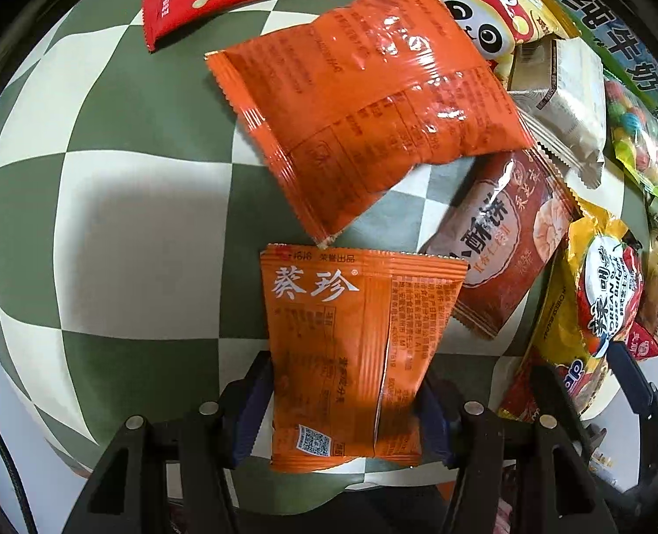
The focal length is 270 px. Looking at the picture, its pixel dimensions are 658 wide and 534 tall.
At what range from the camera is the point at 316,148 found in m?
0.157

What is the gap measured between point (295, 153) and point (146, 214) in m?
0.120

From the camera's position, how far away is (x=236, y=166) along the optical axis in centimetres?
19.0

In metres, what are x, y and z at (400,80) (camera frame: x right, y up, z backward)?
(0.039, 0.107, -0.122)

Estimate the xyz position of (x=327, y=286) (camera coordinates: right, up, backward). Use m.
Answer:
(-0.001, -0.006, -0.092)

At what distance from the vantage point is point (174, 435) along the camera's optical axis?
6.1cm

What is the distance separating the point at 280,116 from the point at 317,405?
0.165 metres

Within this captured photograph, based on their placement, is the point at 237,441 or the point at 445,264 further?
the point at 445,264

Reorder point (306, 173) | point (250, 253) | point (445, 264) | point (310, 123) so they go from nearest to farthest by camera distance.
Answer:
1. point (445, 264)
2. point (310, 123)
3. point (306, 173)
4. point (250, 253)

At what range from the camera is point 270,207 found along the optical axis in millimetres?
200

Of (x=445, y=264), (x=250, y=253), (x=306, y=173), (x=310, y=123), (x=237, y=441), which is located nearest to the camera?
(x=237, y=441)

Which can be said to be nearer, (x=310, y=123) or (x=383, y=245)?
(x=310, y=123)

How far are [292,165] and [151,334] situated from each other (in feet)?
0.538

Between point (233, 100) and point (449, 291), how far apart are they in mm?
182

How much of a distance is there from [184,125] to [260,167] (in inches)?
2.95

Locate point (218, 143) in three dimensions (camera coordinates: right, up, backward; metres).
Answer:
(-0.086, 0.097, -0.180)

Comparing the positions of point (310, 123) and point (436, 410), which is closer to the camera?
point (436, 410)

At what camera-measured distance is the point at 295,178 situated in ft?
0.598

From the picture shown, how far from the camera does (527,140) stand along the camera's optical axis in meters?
0.145

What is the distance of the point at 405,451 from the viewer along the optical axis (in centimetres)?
9.2

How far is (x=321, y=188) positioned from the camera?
0.177 meters

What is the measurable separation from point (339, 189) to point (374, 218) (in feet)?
0.152

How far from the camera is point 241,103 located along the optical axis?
159 millimetres
